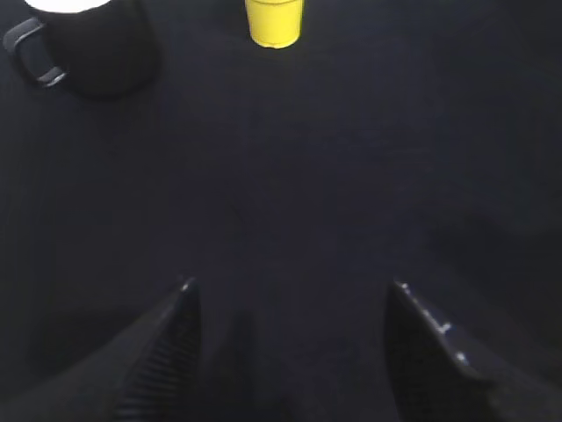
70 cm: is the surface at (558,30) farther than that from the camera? No
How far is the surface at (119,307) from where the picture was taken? 27.7 cm
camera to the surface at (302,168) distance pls 33.2 cm
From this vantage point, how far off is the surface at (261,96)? 37.4 cm
